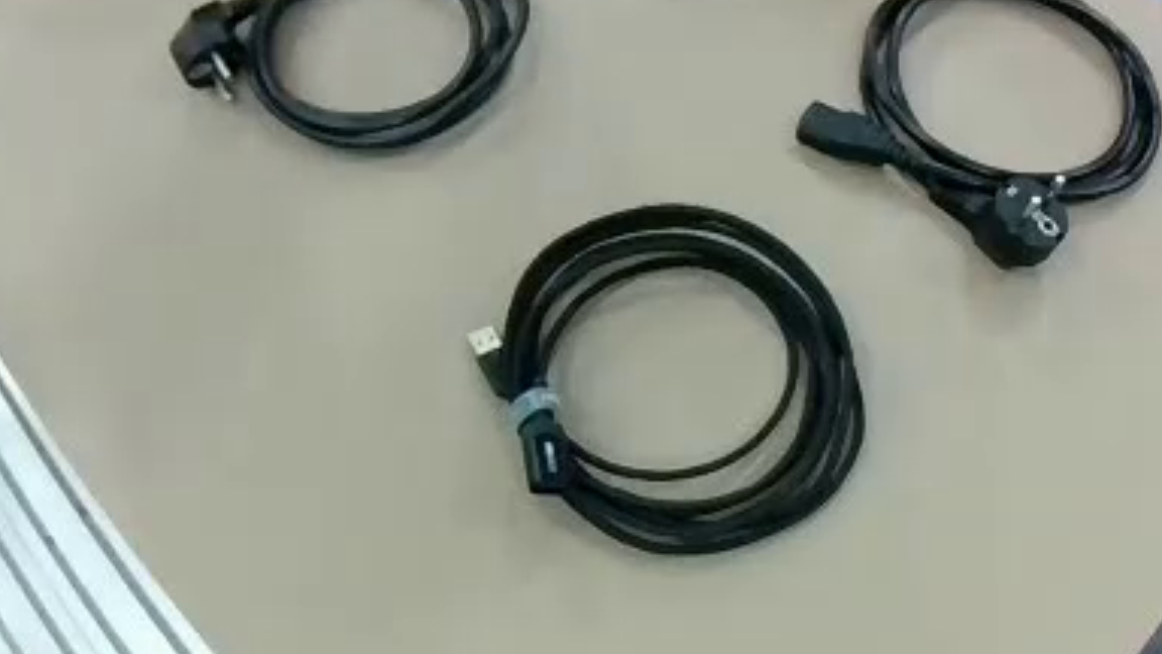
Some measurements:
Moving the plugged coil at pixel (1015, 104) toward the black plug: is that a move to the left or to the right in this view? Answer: left
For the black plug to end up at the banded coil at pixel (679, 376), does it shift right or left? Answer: right
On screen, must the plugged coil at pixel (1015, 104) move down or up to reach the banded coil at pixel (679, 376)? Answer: down
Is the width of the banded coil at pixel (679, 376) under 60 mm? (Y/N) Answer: N
